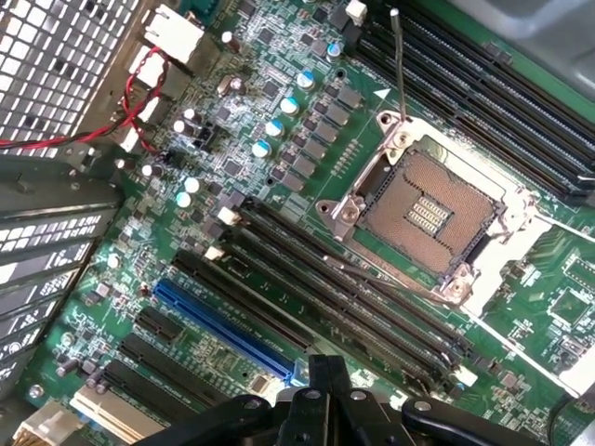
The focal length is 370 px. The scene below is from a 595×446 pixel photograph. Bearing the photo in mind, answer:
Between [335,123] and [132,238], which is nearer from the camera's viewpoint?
[335,123]

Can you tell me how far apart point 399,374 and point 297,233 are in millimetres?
92

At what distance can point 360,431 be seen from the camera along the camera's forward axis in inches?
3.40

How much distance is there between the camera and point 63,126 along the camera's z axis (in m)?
0.160

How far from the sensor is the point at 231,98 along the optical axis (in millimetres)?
195

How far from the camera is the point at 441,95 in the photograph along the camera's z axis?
187mm

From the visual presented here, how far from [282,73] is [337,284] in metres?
0.116

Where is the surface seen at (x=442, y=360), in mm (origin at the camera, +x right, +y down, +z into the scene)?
(80, 73, 200)

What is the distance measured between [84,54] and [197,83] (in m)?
0.059

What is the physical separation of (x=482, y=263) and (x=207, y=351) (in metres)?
0.161

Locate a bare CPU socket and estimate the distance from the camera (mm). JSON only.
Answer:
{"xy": [428, 209], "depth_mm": 195}

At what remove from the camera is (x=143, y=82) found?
0.170 meters

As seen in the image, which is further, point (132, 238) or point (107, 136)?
point (132, 238)

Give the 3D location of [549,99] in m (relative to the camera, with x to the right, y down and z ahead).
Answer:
(0.126, -0.063, 0.180)

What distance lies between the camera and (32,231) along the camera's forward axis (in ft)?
0.491

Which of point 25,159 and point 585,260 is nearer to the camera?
point 25,159

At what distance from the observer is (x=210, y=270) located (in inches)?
7.99

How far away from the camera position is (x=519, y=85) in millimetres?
179
